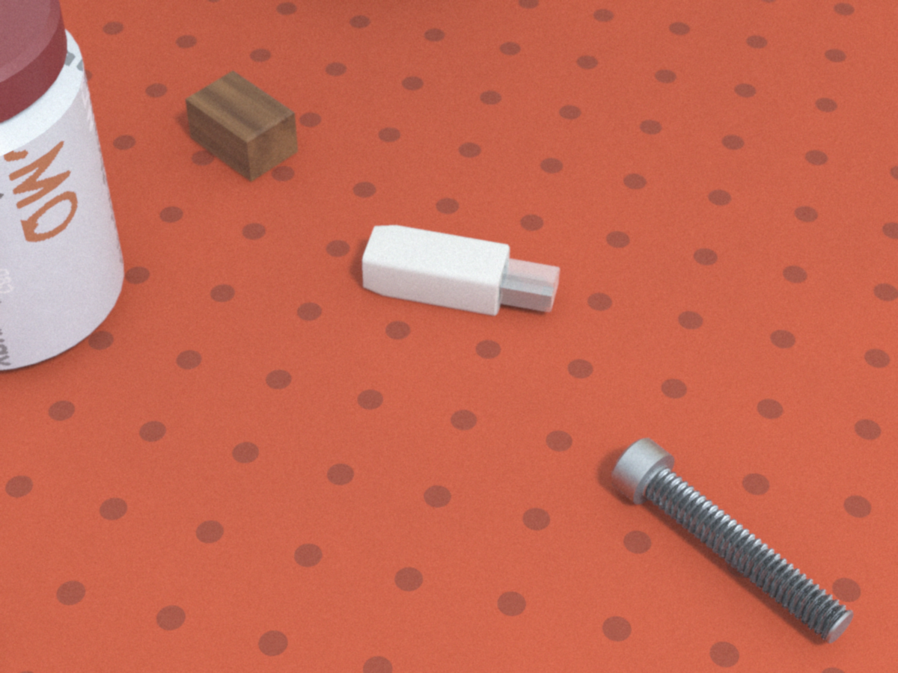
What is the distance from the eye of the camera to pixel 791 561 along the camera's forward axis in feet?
1.34

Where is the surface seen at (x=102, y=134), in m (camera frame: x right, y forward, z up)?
(-0.109, 0.512, 0.063)

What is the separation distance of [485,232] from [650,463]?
0.349 feet

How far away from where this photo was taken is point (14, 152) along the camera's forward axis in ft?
1.28

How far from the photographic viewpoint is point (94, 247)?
434 millimetres

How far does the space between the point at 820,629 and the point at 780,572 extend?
0.02 metres

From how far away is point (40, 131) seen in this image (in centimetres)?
39.3

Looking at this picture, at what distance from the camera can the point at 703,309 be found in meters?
0.46

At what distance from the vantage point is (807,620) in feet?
1.27

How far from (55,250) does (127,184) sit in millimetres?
82

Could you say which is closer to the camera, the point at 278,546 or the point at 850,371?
the point at 278,546

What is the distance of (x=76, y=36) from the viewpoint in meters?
0.55

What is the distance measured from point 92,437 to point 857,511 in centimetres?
20.1

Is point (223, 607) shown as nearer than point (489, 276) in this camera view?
Yes

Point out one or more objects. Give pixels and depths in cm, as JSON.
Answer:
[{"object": "block", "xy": [242, 125], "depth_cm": 48.8}]

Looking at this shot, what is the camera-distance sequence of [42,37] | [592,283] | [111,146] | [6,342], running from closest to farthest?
[42,37]
[6,342]
[592,283]
[111,146]

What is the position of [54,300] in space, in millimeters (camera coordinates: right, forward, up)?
(-104, 429, 10)

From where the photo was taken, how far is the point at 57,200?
41.0 centimetres
